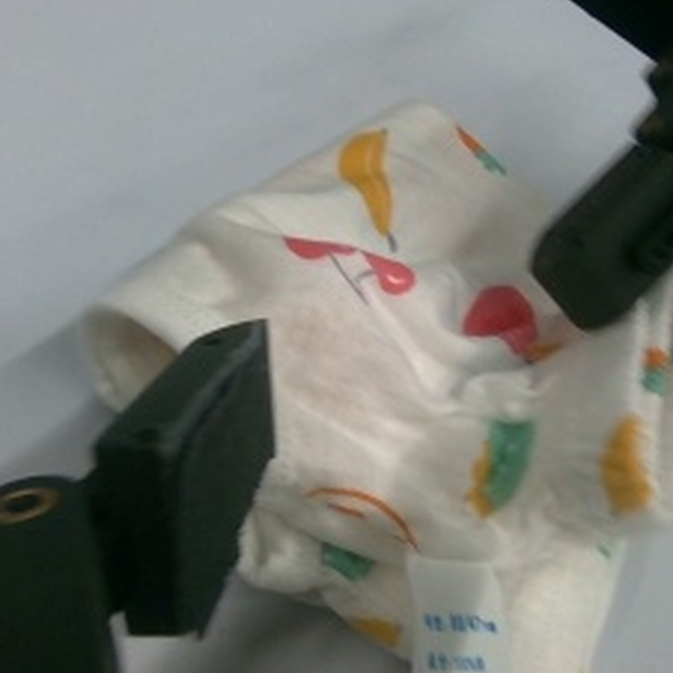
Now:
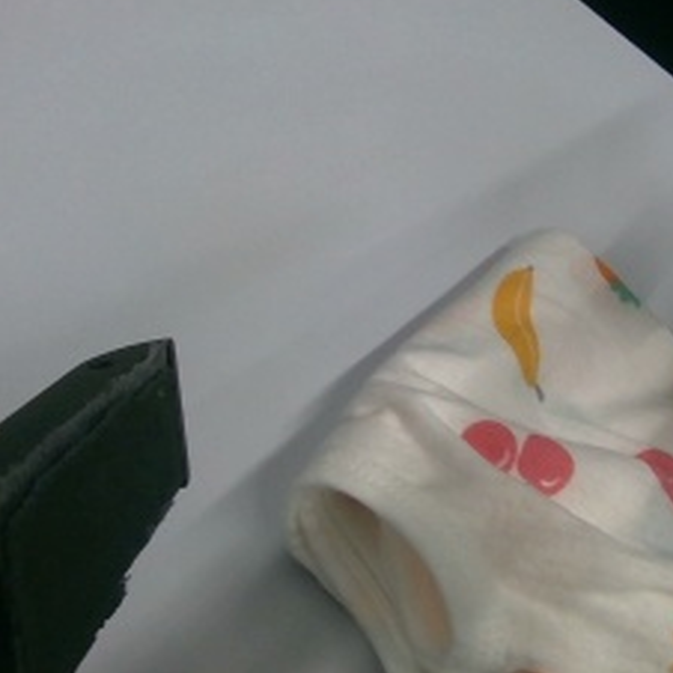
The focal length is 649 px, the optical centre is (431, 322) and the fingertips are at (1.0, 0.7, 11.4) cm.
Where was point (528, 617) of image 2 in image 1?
[323, 431]
